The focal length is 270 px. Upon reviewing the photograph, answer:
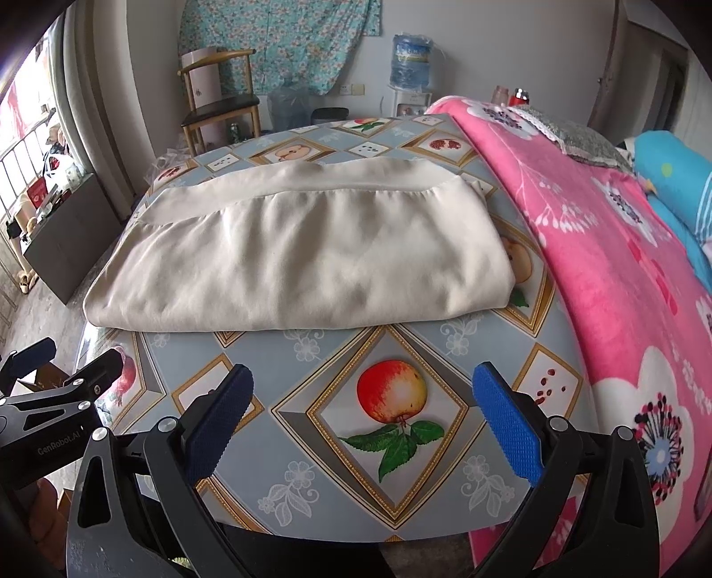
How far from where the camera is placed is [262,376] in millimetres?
193

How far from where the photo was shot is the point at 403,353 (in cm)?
20.9

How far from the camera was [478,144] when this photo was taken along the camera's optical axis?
450 millimetres

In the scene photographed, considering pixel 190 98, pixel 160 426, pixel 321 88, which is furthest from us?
pixel 321 88

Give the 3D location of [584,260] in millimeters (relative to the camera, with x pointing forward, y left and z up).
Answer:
(249, -269, 39)

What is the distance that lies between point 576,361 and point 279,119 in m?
1.750

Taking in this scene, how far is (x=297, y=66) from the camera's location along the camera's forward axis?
119.3 centimetres

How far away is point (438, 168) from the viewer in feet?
1.058

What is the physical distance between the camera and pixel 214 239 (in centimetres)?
24.3

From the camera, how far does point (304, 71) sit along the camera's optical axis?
48.39 inches

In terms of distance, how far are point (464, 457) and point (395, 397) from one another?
6.9 centimetres

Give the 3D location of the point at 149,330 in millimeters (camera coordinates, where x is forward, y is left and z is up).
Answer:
(202, 203, -35)

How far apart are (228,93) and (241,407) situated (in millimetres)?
1886

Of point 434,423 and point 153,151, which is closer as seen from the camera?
point 434,423

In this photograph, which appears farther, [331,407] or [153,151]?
[153,151]

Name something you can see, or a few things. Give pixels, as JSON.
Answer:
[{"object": "pink flowered blanket", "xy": [623, 275]}]

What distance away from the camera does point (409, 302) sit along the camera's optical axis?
21.4cm

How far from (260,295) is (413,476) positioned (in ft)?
0.576
